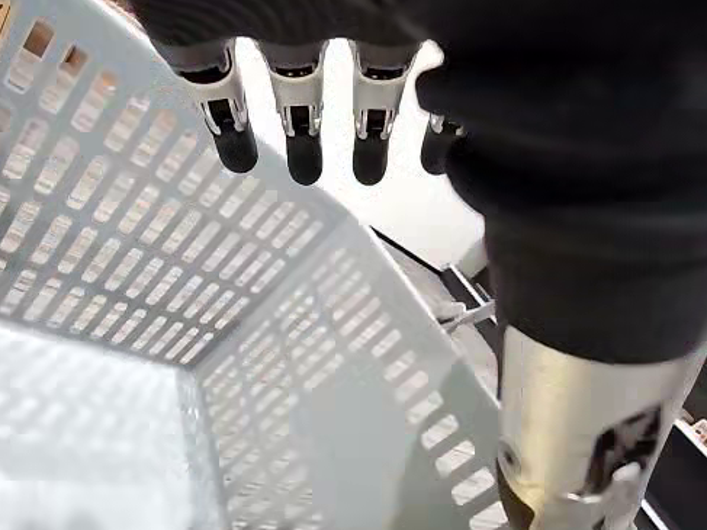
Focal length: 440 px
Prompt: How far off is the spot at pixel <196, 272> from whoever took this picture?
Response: 30.7 centimeters.

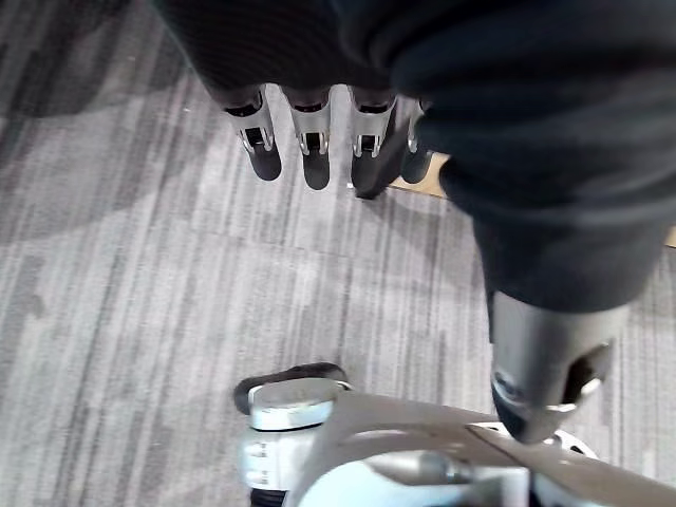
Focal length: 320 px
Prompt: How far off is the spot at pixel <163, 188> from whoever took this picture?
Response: 60.9 centimeters.

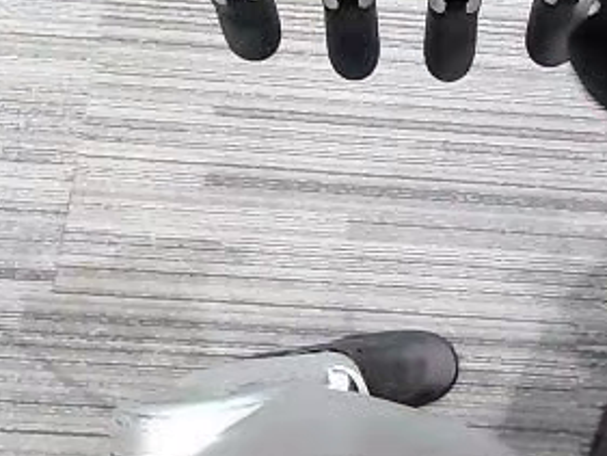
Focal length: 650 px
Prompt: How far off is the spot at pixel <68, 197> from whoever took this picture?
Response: 66.5 centimeters.

